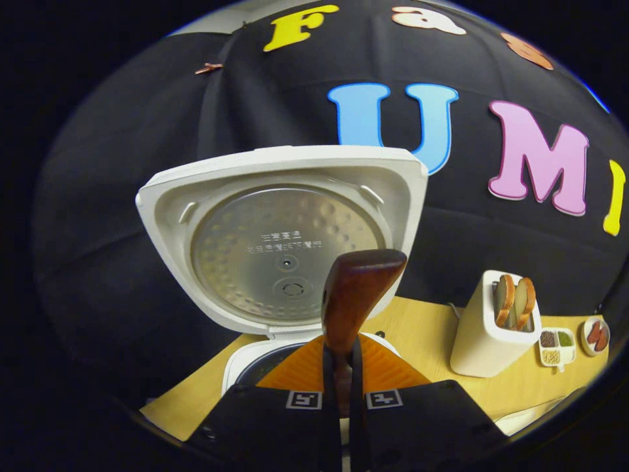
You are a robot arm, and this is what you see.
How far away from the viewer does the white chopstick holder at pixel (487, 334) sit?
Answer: 20.0 centimetres.
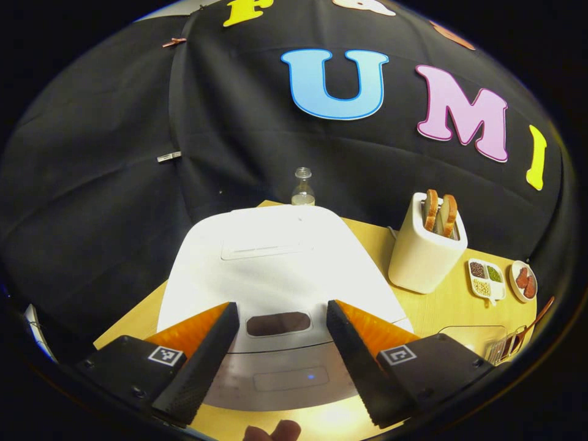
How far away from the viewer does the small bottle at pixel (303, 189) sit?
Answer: 48.9 centimetres.
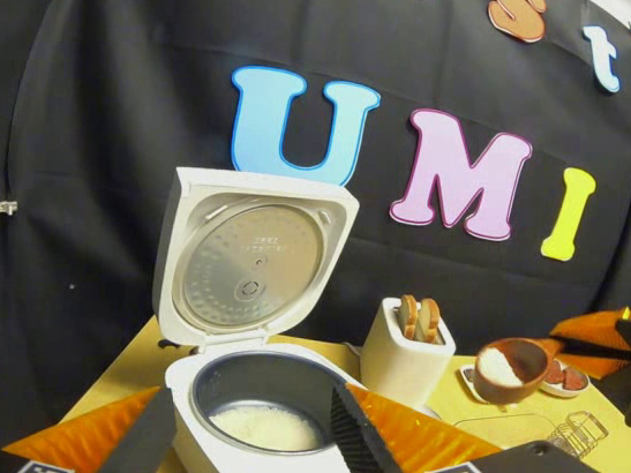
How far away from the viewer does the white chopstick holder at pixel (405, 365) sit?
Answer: 58.3 centimetres.
